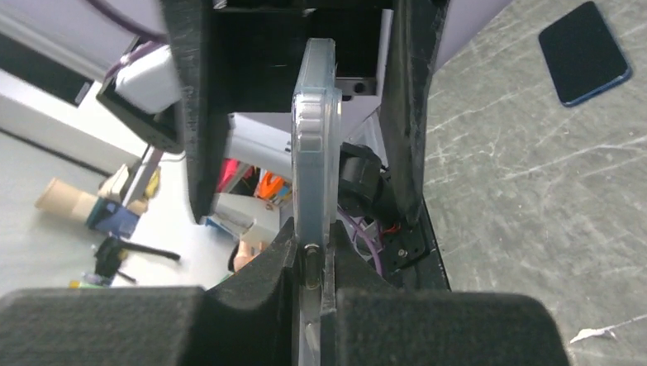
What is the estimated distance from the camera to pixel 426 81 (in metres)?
0.125

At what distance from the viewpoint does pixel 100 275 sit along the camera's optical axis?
8.037 feet

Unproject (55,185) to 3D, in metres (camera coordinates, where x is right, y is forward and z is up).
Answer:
(-1.913, 2.579, -0.018)

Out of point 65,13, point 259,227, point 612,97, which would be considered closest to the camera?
point 612,97

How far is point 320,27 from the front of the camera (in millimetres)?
167

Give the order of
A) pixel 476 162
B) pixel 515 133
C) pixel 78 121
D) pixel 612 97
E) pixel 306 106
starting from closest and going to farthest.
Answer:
pixel 306 106
pixel 612 97
pixel 515 133
pixel 476 162
pixel 78 121

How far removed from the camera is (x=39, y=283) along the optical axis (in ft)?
7.525

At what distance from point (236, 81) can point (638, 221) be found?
360mm

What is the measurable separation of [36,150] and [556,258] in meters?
3.511

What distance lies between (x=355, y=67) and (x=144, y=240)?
2871 mm

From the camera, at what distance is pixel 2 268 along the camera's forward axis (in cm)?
222.4

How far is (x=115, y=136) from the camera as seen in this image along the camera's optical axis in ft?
9.658

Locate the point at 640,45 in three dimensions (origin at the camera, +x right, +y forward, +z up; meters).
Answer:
(0.345, 0.377, 0.150)

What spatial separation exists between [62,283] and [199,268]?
33.90 inches

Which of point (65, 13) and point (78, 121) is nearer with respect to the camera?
point (65, 13)

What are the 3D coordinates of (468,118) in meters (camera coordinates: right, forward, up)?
(0.223, 0.543, 0.099)

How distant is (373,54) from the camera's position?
0.179 metres

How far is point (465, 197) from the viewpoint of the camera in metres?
0.481

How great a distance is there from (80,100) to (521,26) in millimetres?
915

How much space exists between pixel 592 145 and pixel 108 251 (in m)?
2.818

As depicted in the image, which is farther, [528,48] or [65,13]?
[65,13]

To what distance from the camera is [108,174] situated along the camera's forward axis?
313.5 cm

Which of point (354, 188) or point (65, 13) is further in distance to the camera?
point (65, 13)
